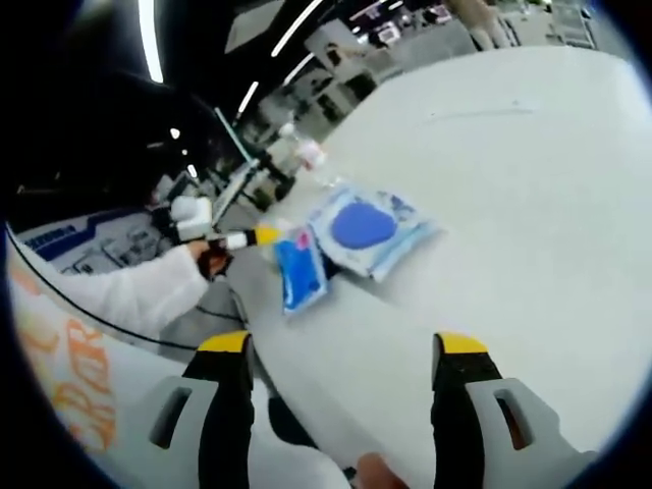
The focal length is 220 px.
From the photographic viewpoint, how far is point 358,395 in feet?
0.58

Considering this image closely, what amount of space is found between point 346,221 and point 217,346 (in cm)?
25.9

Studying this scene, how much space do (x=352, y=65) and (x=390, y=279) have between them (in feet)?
11.67

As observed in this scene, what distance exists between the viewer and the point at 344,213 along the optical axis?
1.106 feet

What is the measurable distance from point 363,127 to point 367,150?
0.19 m

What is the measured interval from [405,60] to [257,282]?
1.20 metres

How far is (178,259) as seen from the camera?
0.28 meters

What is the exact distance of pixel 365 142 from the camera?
1.753 feet

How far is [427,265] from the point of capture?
0.22 metres

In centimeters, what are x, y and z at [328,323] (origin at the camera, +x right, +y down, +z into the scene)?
(-1.2, 10.9, 26.2)

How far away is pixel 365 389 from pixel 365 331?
2.61 inches

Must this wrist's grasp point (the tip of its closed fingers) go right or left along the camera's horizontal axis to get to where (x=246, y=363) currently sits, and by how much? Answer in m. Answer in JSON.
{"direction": "left", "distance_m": 0.052}

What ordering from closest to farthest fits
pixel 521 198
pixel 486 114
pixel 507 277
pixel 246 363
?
pixel 246 363 → pixel 507 277 → pixel 521 198 → pixel 486 114

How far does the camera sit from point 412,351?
17.4 centimetres

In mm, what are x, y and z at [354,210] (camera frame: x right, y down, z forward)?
(25, -43, 332)

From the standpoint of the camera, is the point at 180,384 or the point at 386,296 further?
the point at 386,296

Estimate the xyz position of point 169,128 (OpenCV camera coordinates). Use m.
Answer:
(-3.138, -2.049, 2.724)

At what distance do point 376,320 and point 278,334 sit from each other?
17.3 cm

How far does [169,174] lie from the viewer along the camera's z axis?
2.97m

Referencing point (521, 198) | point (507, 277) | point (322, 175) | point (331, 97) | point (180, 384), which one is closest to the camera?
point (180, 384)

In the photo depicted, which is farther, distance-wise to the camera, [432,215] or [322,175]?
[322,175]

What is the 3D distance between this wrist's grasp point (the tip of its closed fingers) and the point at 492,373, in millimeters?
87

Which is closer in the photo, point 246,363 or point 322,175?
point 246,363

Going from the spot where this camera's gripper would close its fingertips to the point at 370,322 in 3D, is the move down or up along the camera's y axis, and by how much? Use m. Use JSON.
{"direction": "down", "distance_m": 0.037}

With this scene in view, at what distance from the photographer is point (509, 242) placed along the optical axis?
0.16 meters

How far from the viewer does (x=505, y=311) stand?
135 millimetres

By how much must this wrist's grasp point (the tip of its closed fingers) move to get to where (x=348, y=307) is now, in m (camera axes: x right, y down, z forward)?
(0.003, 0.029, 0.130)
